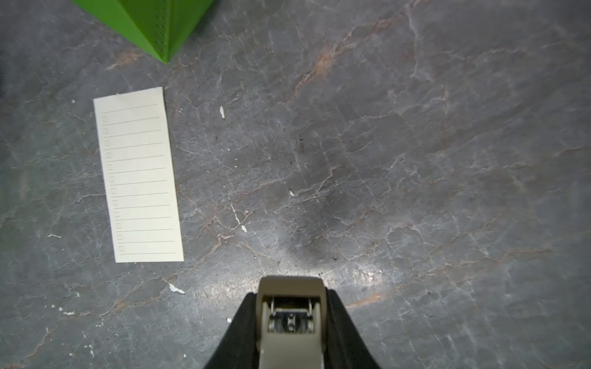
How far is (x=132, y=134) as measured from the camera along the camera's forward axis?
179mm

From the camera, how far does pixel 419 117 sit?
0.469 ft

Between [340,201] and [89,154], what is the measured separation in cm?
22.7

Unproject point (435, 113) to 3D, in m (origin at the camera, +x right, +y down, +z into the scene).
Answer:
(0.100, -0.044, 0.141)

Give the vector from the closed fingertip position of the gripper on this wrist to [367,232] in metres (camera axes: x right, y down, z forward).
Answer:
(0.057, -0.016, 0.059)

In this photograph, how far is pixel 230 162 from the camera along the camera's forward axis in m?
0.167

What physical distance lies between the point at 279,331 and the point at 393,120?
0.139 meters

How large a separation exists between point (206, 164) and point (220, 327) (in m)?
0.133

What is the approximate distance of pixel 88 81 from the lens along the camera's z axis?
183mm

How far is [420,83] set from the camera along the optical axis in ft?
0.463

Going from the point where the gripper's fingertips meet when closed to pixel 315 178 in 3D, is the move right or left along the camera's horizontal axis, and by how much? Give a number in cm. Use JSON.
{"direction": "right", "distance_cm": 1.9}

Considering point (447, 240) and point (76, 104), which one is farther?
point (76, 104)

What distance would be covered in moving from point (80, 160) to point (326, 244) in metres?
0.233

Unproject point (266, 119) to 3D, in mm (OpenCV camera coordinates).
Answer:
(-18, -46, 160)

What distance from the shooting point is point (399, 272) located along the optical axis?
153mm

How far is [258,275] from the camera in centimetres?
17.1

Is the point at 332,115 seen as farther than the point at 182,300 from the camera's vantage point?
No

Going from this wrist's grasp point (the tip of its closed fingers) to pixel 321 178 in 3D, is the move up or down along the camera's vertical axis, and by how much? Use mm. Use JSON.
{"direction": "up", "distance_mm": 54}

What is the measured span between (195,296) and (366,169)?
0.175 meters

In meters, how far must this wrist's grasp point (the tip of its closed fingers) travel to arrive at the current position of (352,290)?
0.084

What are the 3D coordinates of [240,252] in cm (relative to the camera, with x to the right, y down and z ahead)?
(-4.0, 5.4, 17.2)

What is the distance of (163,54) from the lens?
0.131m

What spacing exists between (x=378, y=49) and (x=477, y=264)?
0.156 meters

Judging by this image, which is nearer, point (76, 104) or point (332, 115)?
point (332, 115)

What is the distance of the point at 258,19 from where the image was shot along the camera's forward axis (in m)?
0.155
